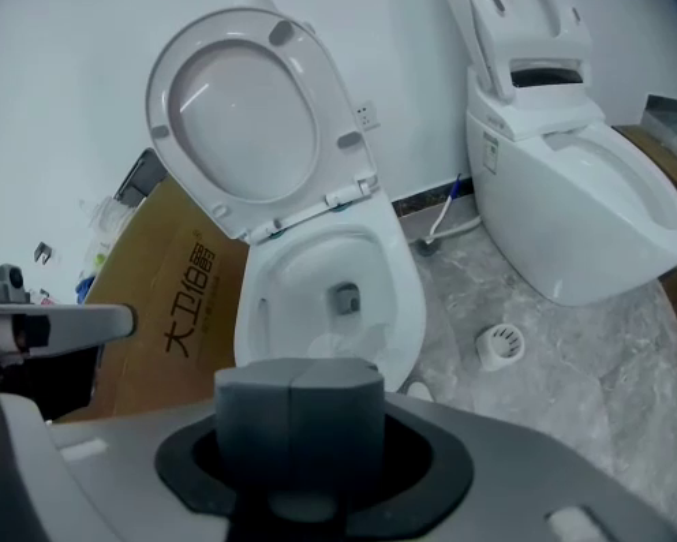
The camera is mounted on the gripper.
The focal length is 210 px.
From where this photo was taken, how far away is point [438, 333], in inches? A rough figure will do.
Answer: Estimated at 23 inches.
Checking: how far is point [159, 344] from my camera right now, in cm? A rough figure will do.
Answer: Roughly 34 centimetres.
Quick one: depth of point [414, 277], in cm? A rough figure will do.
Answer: Looks like 29 centimetres.
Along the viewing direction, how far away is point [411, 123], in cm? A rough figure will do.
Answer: The depth is 59 centimetres.
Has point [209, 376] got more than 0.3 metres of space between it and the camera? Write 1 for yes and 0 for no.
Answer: 1
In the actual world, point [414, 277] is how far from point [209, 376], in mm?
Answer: My estimate is 534 millimetres.
